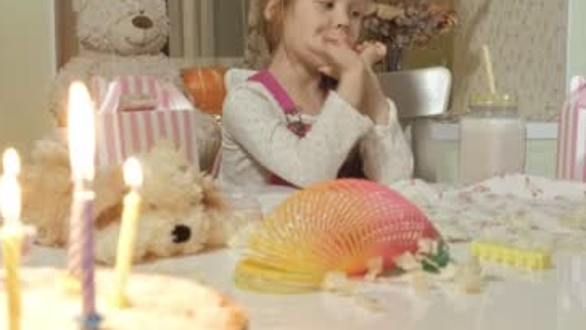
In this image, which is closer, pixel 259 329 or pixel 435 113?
pixel 259 329

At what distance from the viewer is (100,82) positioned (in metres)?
1.33

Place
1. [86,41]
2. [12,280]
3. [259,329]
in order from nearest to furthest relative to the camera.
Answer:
[12,280] < [259,329] < [86,41]

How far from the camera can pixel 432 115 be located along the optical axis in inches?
82.8

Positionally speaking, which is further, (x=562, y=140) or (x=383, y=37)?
(x=383, y=37)

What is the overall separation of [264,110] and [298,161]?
5.2 inches

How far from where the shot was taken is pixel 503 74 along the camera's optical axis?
2.31 metres

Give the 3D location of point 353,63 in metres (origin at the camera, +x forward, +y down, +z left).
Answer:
(1.58, -0.17, -0.10)

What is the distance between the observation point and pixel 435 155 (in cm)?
224

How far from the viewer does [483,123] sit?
1478 millimetres

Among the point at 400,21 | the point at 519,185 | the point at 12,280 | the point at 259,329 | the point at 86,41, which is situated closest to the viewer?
the point at 12,280

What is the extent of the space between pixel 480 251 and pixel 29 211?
44 cm

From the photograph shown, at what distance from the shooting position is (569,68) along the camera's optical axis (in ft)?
6.97

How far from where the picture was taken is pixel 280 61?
5.40ft

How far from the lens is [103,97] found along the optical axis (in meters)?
1.26

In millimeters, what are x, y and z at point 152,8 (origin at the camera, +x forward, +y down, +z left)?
(1837, -304, 274)

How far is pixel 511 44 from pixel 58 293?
1.95 meters

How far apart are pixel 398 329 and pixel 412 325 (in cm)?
1

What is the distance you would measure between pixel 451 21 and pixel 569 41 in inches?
10.6

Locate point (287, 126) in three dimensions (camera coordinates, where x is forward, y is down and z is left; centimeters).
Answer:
(158, -6, 1)

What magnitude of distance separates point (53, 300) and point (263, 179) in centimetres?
110

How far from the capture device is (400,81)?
204cm

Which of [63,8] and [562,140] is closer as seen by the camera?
[562,140]
